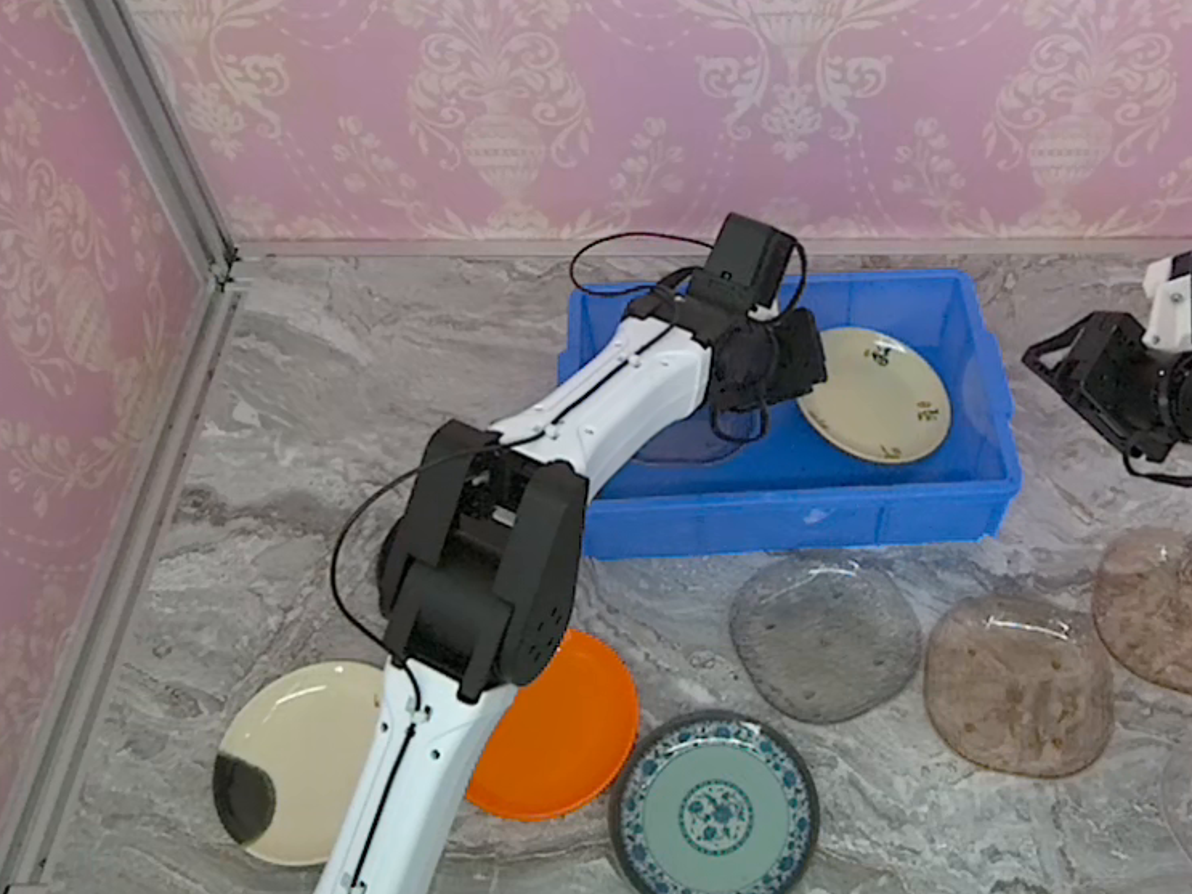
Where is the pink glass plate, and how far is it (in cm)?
(1178, 613), 97.6 cm
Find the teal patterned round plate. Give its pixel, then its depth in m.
(716, 817), 0.866 m
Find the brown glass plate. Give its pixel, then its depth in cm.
(1019, 684), 93.6 cm
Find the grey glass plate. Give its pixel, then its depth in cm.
(827, 637), 96.1 cm
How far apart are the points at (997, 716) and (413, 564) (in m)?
0.490
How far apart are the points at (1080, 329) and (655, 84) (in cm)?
47.3
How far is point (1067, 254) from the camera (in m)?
1.236
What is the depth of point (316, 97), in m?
1.130
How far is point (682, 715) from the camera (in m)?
0.919
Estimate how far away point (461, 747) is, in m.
0.651
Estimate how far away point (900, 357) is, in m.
1.124
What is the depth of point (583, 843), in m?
0.862
